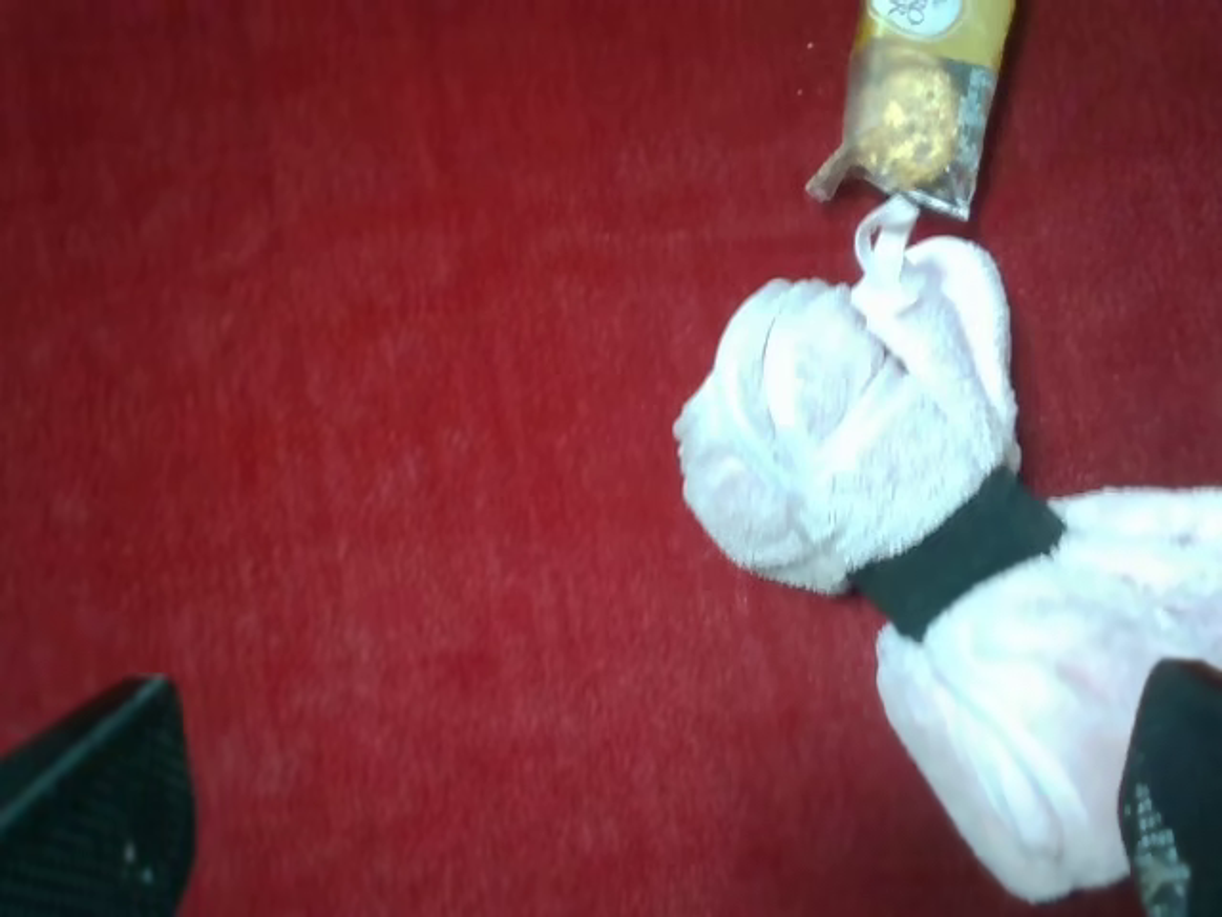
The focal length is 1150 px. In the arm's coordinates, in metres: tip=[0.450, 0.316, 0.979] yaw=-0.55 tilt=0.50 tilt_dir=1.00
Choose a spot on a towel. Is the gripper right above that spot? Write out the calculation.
Towel: at (917, 554)
Spot straight below the gripper: (623, 629)
Gap right in the image ~ 0.077 m
Gap up in the image ~ 0.022 m
Image right, in the arm's axes = (cos(yaw), sin(yaw)) = (cos(-0.55), sin(-0.55)) = (0.853, -0.523)
Image up, in the arm's axes = (-sin(yaw), cos(yaw)) = (0.523, 0.853)
Move = gap right * image right + gap up * image up = 0.077 * (0.853, -0.523) + 0.022 * (0.523, 0.853) = (0.077, -0.022) m
New position = tip + move = (0.450, 0.316) + (0.077, -0.022) = (0.527, 0.294) m
Distance to move = sqrt(0.077**2 + (-0.022)**2) = 0.080 m
Lined up (within 0.02 m)? 0.080 >= 0.02, so no
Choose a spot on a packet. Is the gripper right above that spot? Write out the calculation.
Packet: at (917, 88)
Spot straight below the gripper: (623, 629)
Gap right in the image ~ 0.091 m
Gap up in the image ~ 0.166 m
Image right, in the arm's axes = (cos(yaw), sin(yaw)) = (cos(-0.55), sin(-0.55)) = (0.853, -0.523)
Image up, in the arm's axes = (-sin(yaw), cos(yaw)) = (0.523, 0.853)
Move = gap right * image right + gap up * image up = 0.091 * (0.853, -0.523) + 0.166 * (0.523, 0.853) = (0.164, 0.094) m
New position = tip + move = (0.450, 0.316) + (0.164, 0.094) = (0.614, 0.410) m
Distance to move = sqrt(0.164**2 + 0.094**2) = 0.189 m
Lined up (within 0.02 m)? 0.189 >= 0.02, so no
